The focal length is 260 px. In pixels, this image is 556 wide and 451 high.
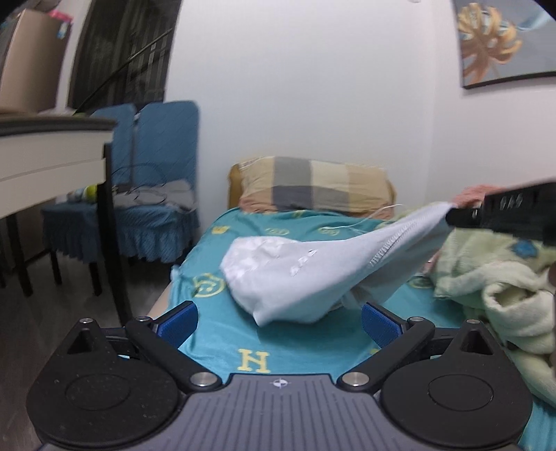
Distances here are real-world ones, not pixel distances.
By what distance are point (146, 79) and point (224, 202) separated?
967 millimetres

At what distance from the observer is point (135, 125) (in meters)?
1.163

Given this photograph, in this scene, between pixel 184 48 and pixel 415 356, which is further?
pixel 184 48

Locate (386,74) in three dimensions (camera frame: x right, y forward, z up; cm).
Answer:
(59.5, 115.1, 95.1)

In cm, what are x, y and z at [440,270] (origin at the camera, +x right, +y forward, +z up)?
(34.8, 48.9, -6.2)

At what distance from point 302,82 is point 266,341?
1.288 m

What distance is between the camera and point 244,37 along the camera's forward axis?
3.553 feet

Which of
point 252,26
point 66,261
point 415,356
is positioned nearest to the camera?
point 415,356

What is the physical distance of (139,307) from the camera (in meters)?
1.017

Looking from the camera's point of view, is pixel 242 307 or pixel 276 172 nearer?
pixel 242 307

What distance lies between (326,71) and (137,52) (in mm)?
1194

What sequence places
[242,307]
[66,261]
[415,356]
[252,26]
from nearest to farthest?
[415,356], [242,307], [252,26], [66,261]

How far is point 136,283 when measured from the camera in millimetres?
1181

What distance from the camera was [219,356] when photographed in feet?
1.074

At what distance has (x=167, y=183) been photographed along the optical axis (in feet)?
4.072

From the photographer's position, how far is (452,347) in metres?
0.067

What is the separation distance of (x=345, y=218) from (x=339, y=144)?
19.76 inches

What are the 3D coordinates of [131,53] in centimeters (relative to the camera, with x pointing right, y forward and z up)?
(-97.6, 113.9, 123.5)

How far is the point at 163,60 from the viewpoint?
45.89 inches

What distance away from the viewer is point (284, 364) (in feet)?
1.074

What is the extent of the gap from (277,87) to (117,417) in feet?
4.699

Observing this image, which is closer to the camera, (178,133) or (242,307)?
(242,307)

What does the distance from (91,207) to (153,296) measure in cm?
50.6
